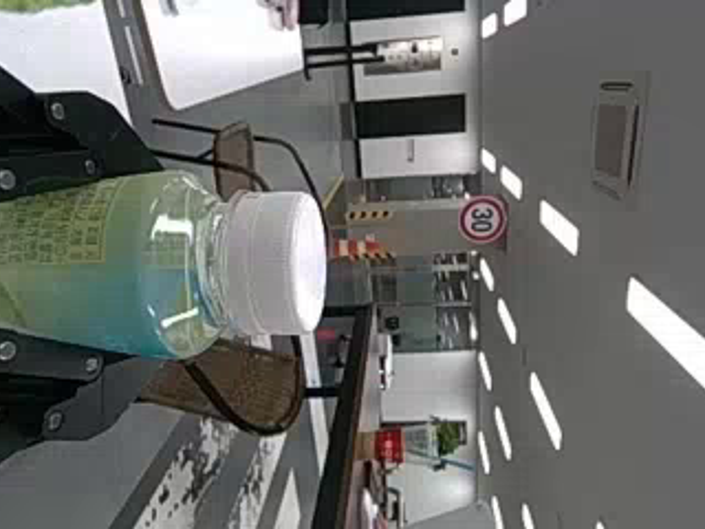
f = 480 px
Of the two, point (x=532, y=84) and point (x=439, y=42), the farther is point (x=439, y=42).
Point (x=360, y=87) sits nine hundred seventy-eight centimetres from the camera.
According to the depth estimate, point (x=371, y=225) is seven hundred fifty-three centimetres from the camera.
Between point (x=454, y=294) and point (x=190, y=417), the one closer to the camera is point (x=190, y=417).
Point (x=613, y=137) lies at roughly three hundred sixty-four centimetres from the camera.
